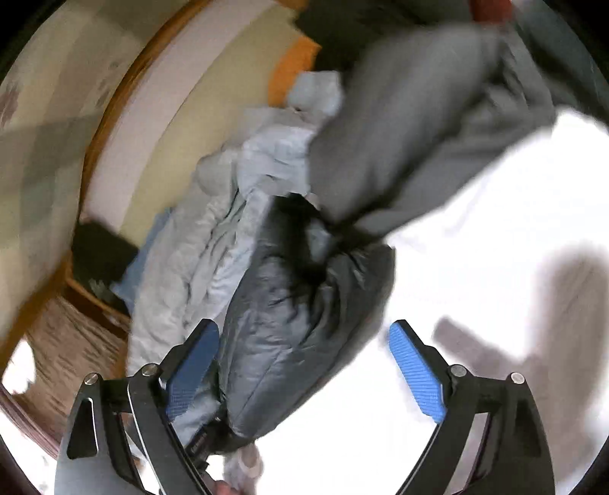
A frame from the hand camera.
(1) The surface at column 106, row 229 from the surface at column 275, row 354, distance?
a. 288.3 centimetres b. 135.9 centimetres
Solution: b
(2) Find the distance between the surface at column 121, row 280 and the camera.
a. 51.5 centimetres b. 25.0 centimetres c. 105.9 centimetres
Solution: c
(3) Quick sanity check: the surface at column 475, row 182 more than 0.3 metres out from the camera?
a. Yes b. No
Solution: b
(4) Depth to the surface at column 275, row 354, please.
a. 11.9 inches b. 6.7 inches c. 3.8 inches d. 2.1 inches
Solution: b
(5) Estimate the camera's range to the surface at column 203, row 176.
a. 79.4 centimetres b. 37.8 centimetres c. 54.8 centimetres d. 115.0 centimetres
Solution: a
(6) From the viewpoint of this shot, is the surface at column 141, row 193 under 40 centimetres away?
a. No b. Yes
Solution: a
